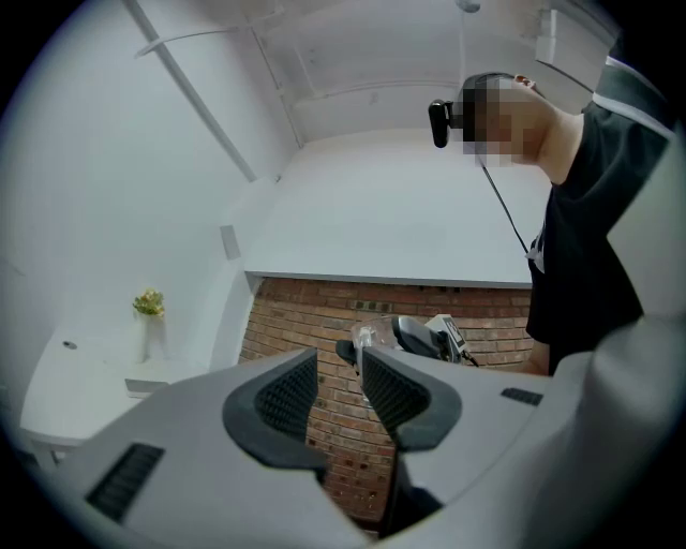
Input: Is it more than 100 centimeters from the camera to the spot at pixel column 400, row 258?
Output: No
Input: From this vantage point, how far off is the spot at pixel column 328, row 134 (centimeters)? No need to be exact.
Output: 147 centimeters
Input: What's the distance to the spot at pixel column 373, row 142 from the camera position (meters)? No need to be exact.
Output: 1.26 meters
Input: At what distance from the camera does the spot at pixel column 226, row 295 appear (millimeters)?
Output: 840 millimeters
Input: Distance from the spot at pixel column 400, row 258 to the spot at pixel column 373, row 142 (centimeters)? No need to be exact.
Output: 128 centimeters
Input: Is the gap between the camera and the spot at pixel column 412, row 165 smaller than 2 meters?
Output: Yes
